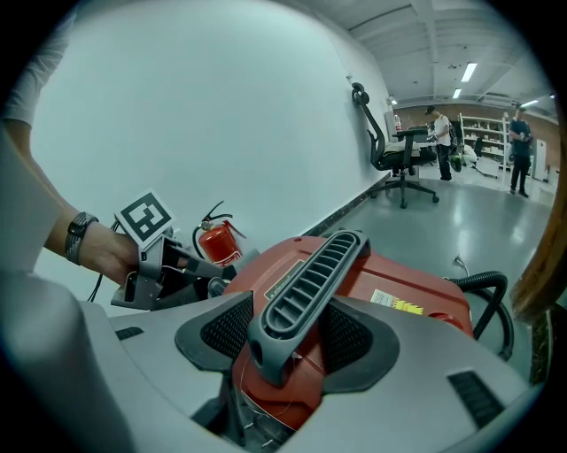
From the lens, the vacuum at (403, 287) is about nine centimetres away.
From the lens, the surface at (274, 345) is about seven centimetres away.
From the lens, the surface at (290, 246) is about eighteen centimetres away.
From the lens, the surface at (402, 198) is about ninety-three centimetres away.
